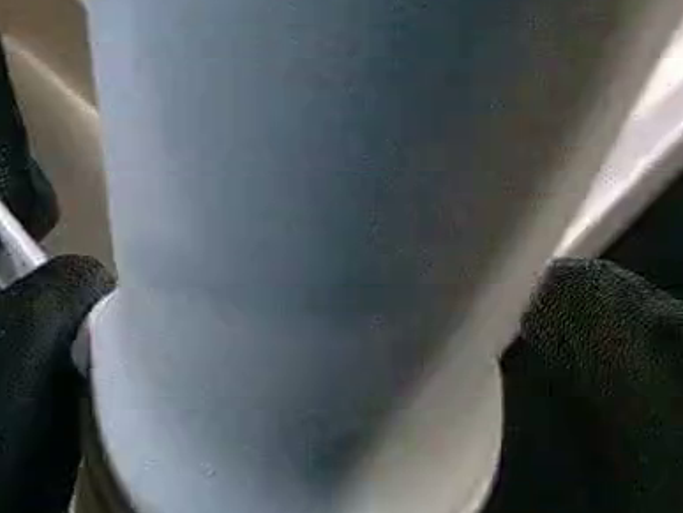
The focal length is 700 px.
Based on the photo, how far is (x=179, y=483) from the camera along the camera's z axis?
0.073 m

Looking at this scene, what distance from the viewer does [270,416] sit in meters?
0.064

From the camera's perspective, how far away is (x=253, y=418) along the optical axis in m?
0.065

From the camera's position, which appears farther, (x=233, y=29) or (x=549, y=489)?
(x=549, y=489)

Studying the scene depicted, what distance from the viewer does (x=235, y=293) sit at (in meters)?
0.056

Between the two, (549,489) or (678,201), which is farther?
(678,201)

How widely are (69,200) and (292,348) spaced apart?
14.5 centimetres

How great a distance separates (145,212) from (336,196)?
18mm

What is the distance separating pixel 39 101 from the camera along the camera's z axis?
21.1cm

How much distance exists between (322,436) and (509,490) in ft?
0.299

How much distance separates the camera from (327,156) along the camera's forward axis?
0.047 metres

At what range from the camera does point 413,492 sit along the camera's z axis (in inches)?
2.87

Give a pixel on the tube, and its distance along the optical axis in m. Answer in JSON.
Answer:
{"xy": [364, 157], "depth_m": 0.047}

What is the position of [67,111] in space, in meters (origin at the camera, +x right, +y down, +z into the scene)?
(-0.084, -0.045, 0.208)

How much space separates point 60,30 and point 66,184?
7.4 cm

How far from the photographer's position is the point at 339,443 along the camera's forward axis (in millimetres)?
66

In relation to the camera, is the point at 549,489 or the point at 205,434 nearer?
the point at 205,434

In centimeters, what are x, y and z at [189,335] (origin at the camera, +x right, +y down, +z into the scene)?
(-1.4, 0.7, 6.2)
